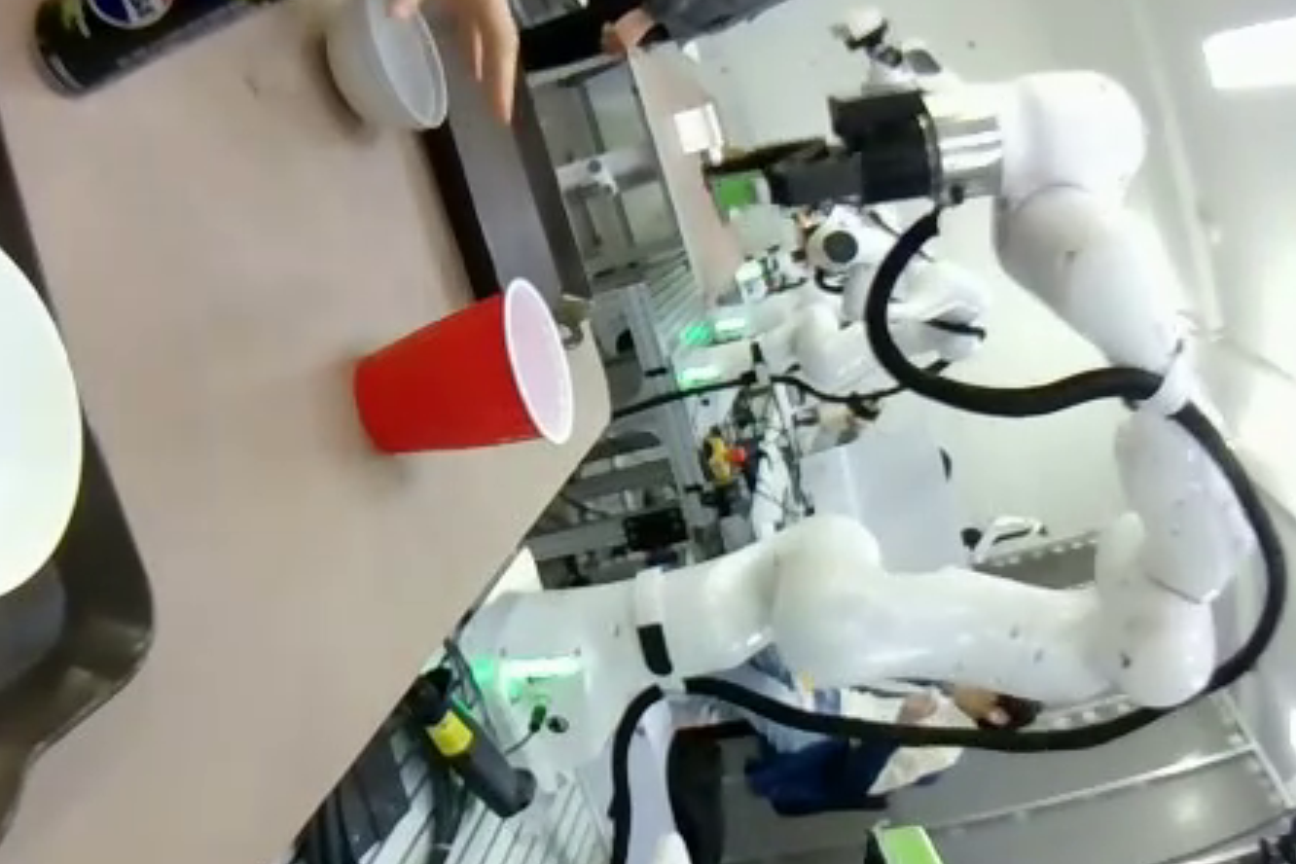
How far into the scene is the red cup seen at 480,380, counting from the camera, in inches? 23.4 inches
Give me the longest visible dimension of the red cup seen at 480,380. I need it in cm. 13.0 centimeters
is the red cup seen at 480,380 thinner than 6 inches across yes
